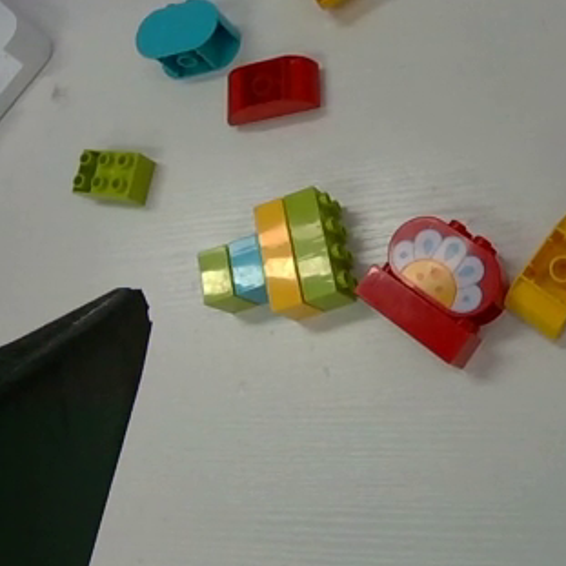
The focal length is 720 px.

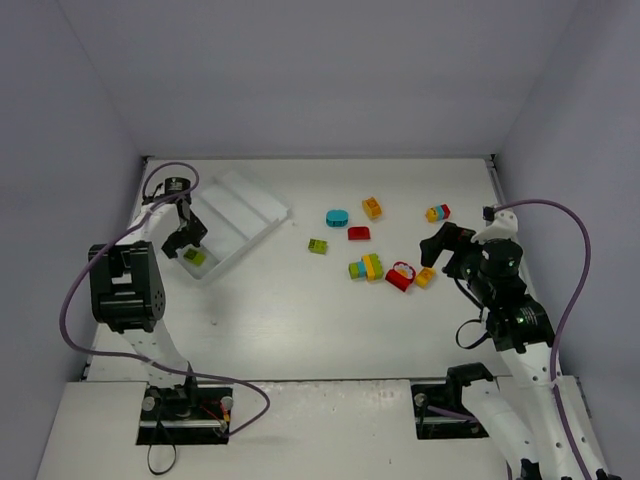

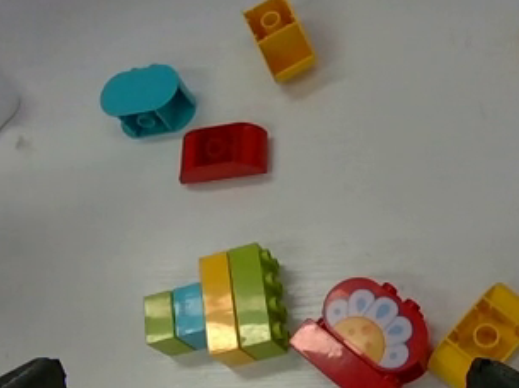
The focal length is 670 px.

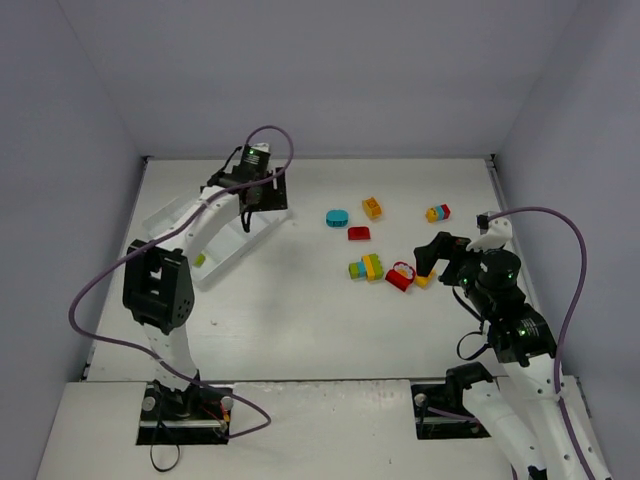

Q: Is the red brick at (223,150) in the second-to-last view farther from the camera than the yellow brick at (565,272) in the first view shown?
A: Yes
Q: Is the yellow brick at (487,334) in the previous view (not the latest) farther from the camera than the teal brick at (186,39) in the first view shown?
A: No
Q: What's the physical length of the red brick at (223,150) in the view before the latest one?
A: Approximately 5.9 centimetres
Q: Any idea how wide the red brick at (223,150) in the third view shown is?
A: Approximately 3.6 centimetres
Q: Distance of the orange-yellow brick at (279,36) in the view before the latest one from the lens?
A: Approximately 43.6 centimetres
